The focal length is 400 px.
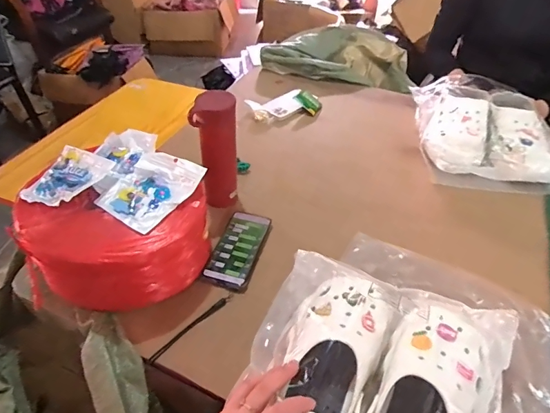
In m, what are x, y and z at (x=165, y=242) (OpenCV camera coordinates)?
(-0.154, 0.050, 0.554)

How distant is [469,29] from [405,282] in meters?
0.950

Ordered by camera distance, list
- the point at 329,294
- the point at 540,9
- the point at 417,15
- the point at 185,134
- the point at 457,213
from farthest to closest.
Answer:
1. the point at 417,15
2. the point at 540,9
3. the point at 185,134
4. the point at 457,213
5. the point at 329,294

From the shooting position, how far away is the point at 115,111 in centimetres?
103.1

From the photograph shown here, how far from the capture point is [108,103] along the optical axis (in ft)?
3.454

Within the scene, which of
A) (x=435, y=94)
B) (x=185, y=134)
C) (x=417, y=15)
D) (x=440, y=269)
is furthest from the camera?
(x=417, y=15)

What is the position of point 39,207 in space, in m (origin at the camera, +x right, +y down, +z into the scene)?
(-0.348, 0.002, 0.574)

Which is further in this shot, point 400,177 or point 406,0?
point 406,0

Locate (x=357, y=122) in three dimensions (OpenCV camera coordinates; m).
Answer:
(0.214, -0.220, 1.063)

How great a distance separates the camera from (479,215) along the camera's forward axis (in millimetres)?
785

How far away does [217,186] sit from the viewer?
73.6 centimetres

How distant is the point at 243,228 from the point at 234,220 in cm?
2.8

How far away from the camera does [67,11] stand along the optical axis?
89.53 inches

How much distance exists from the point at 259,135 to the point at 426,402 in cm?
70.6

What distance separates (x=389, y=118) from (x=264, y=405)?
86.2 centimetres

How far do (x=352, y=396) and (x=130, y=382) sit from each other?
0.299 metres

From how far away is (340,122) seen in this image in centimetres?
105.6

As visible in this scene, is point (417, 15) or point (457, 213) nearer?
point (457, 213)

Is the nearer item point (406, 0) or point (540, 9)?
point (540, 9)

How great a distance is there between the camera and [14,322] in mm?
760

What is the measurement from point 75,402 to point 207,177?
0.602 meters

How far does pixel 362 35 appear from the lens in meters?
1.403

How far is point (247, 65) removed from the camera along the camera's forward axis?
1559 mm
